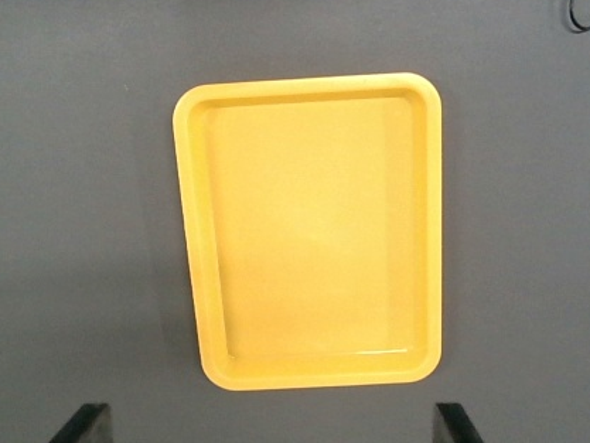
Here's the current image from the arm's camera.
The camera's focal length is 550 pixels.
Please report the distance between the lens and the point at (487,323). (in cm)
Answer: Roughly 61.4 centimeters
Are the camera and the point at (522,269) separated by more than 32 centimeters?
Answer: Yes
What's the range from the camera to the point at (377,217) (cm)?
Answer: Roughly 58.9 centimeters
